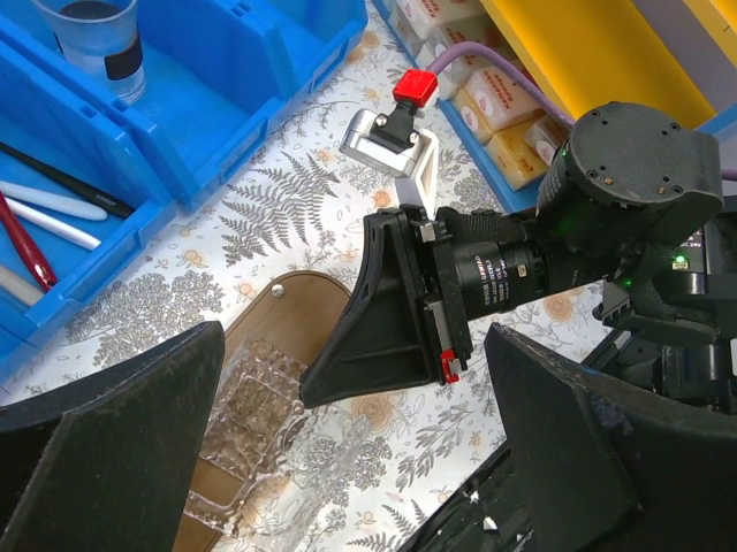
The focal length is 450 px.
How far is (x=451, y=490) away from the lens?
16.57 inches

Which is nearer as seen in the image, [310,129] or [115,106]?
[115,106]

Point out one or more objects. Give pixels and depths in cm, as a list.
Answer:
- white toothbrush (48,202): 38.9 cm

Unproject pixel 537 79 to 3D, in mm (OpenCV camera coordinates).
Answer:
(177, -200, 446)

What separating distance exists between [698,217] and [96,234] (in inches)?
17.28

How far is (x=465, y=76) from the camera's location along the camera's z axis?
0.528m

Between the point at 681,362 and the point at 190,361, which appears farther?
the point at 681,362

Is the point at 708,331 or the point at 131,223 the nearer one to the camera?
the point at 708,331

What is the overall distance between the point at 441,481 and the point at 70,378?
33.5 cm

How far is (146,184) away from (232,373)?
16.6 centimetres

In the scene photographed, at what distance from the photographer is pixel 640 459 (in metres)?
0.069

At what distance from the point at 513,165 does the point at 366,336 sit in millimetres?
363

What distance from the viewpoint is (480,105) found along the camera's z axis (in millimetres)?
530

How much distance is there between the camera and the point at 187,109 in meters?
0.471

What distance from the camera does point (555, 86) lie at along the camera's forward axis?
0.436 metres

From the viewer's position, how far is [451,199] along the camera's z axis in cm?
53.5

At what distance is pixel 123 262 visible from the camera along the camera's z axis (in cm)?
38.1

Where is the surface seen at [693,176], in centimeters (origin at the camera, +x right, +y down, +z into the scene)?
(14.7, -4.5, 19.6)
